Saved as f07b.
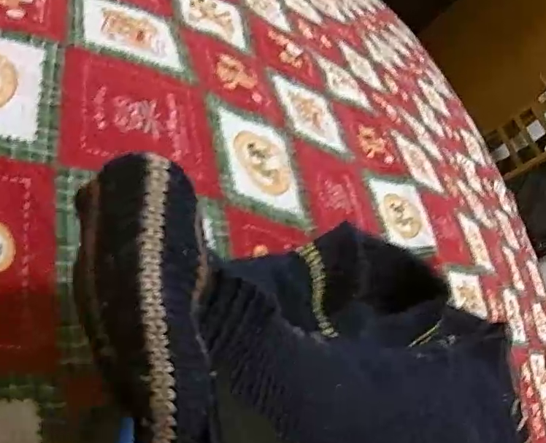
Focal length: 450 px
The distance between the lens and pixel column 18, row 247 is fifteen centimetres.
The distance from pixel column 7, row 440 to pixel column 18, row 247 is eight centimetres.
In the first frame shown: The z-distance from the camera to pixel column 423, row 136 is sixty-three centimetres.
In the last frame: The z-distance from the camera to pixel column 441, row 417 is twenty-six centimetres.
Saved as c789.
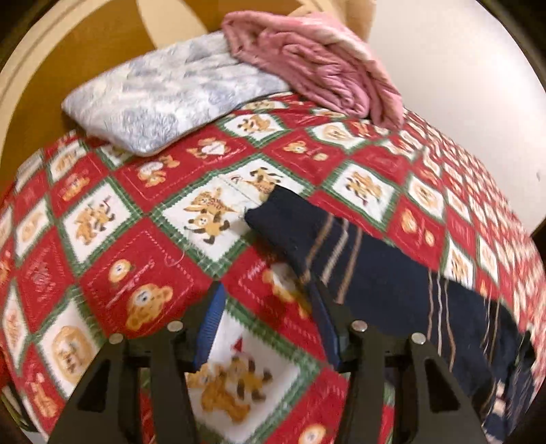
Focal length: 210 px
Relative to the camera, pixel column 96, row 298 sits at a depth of eleven centimetres.
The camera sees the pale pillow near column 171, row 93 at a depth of twenty-two centimetres.
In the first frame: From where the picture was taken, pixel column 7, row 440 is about twelve centimetres away.
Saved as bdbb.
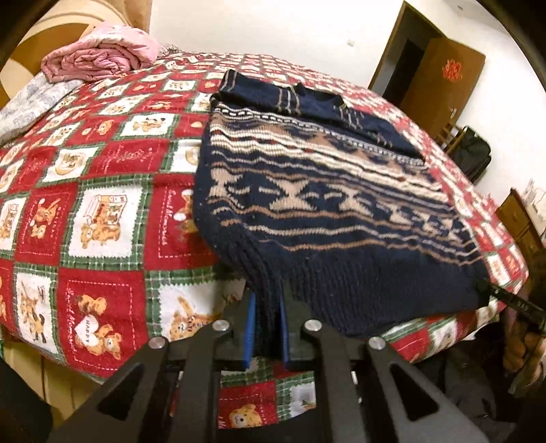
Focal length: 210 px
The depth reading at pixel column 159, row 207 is sixteen centimetres.
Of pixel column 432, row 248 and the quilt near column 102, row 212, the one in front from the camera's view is the quilt near column 102, row 212.
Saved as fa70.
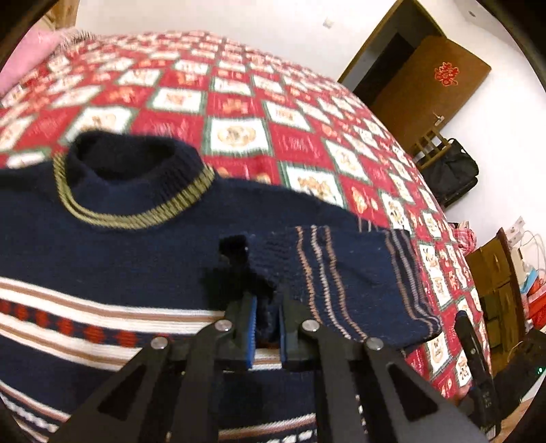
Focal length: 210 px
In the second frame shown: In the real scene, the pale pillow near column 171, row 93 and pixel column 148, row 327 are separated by twenty-nine centimetres, point to point.
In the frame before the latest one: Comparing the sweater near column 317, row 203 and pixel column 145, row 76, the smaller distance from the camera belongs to the sweater near column 317, row 203.
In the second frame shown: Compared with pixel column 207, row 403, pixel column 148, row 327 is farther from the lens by two centimetres.
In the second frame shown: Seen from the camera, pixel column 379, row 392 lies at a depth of four centimetres.
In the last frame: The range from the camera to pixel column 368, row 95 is two hundred sixty-nine centimetres.
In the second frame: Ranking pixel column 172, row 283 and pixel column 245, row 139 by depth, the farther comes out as pixel column 245, row 139.
